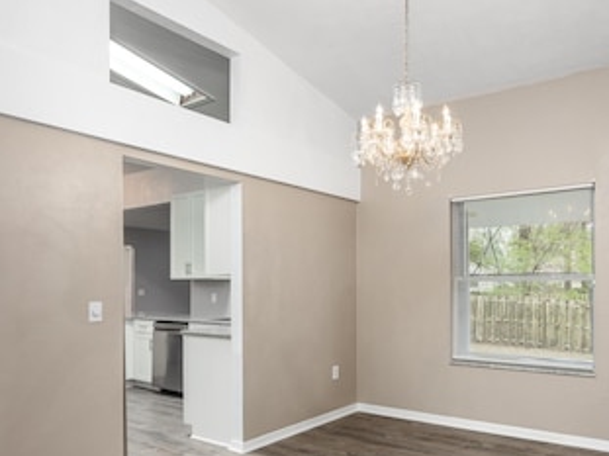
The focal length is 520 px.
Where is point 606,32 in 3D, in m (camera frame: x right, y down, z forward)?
(2.17, -1.39, 3.55)

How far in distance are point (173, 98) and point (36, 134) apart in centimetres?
323

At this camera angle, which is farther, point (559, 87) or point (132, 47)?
point (132, 47)

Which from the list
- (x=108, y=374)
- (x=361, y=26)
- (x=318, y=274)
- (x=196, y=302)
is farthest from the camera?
(x=196, y=302)

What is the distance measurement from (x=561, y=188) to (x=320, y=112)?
7.56ft

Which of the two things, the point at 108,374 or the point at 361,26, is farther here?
the point at 361,26

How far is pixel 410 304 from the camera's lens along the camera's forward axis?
489 cm

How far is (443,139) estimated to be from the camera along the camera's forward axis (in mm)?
2992

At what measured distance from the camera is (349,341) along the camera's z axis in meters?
5.17

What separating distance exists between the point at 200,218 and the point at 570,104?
370 centimetres

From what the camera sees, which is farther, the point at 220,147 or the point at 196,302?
the point at 196,302

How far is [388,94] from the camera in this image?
4860mm

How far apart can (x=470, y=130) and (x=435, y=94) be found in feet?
1.53

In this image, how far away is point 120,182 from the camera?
3.47 meters

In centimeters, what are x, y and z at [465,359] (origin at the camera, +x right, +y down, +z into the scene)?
(151, 123, 453)

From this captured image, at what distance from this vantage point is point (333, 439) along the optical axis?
4320mm

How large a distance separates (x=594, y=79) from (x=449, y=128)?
1.86 meters

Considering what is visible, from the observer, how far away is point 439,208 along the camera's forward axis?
478 cm

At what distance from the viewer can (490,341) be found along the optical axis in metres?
4.55

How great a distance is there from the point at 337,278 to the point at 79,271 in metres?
2.51

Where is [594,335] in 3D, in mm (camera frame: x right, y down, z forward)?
(2329, 860, 3769)

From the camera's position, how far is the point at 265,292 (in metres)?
4.40

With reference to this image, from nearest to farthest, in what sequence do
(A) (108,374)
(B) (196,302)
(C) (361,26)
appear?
(A) (108,374) < (C) (361,26) < (B) (196,302)
